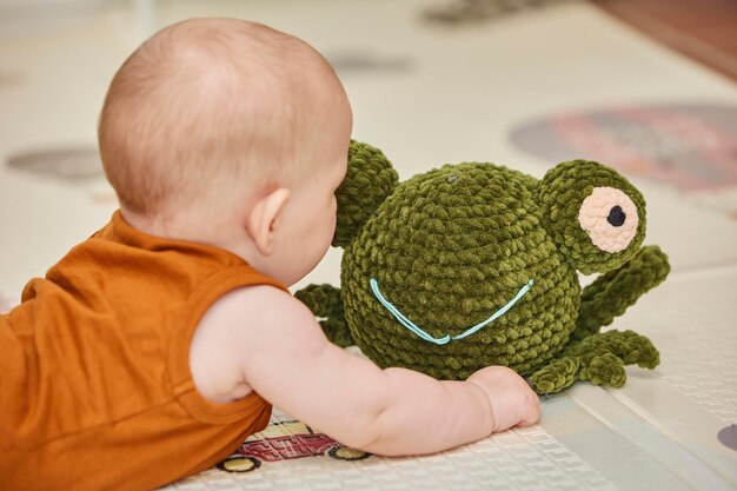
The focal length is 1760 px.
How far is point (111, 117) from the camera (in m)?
0.99
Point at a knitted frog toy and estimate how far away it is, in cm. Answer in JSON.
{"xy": [491, 269], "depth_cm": 105.4}
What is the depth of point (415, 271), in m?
1.06
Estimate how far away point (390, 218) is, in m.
1.09
